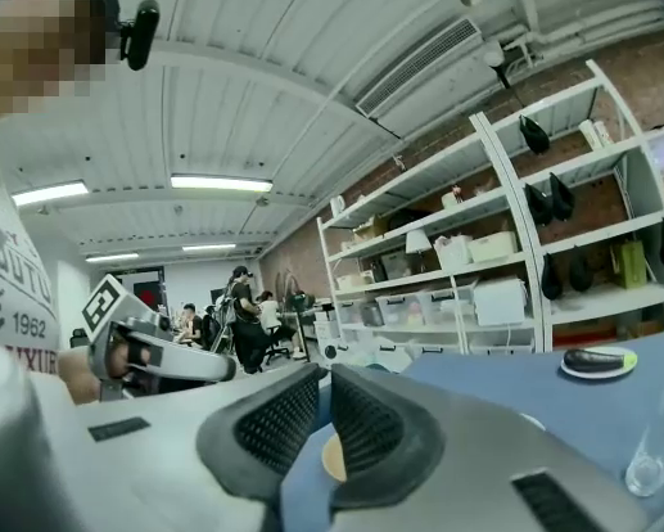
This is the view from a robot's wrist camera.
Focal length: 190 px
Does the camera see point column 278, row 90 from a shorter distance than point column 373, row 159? yes
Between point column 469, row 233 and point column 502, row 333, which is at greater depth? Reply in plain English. Point column 469, row 233 is deeper.
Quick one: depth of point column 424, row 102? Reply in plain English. 1.39 metres from the camera.
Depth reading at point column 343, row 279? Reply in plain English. 2.22 metres or so.
